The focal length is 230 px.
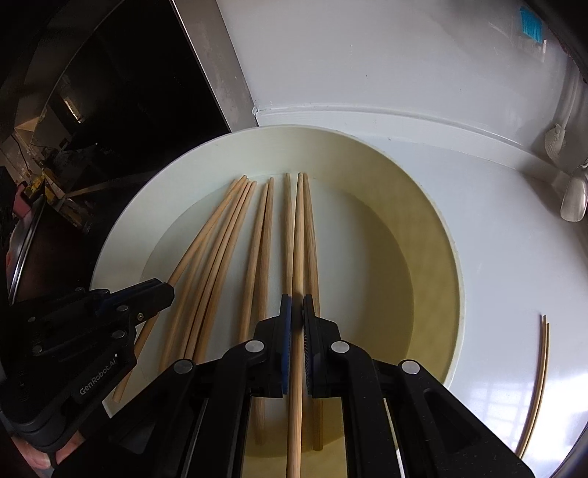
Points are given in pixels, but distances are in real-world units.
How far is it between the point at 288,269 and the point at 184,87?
0.754 feet

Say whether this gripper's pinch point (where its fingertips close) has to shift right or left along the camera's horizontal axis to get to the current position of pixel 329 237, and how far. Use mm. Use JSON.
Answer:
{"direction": "right", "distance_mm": 28}

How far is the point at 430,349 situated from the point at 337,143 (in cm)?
16.3

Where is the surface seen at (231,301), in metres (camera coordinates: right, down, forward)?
(-0.050, 0.040, 0.172)

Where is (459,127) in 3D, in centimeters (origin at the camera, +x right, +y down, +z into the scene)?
(22.4, -16.7, 21.1)

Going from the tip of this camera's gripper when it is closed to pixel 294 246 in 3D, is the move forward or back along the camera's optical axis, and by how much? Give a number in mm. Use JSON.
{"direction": "forward", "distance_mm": 48}

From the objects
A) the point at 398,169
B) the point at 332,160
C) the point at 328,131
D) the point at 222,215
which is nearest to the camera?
the point at 398,169

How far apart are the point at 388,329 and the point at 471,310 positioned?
9.4 centimetres

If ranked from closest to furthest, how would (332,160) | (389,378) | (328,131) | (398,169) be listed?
(389,378) < (398,169) < (328,131) < (332,160)

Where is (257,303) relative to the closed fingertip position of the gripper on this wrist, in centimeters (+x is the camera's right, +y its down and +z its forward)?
(-2.9, 0.3, 3.7)

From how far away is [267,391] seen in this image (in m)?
0.064

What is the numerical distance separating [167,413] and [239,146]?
0.216 m

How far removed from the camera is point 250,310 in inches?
6.46

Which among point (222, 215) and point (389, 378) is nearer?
point (389, 378)

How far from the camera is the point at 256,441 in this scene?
0.118 m

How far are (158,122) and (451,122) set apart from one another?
1.303 feet

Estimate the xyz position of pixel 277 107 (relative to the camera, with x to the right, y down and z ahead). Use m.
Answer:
(-0.025, -0.207, 0.279)

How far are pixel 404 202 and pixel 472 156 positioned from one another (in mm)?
225

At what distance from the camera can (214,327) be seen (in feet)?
0.534

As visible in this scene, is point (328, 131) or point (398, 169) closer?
point (398, 169)

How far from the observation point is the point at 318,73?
219 millimetres

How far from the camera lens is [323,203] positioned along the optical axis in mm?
201

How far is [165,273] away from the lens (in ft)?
0.658

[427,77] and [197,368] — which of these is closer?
[197,368]

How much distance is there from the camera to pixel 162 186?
7.87 inches

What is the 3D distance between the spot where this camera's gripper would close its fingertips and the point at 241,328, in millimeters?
52

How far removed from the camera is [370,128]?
26.3 cm
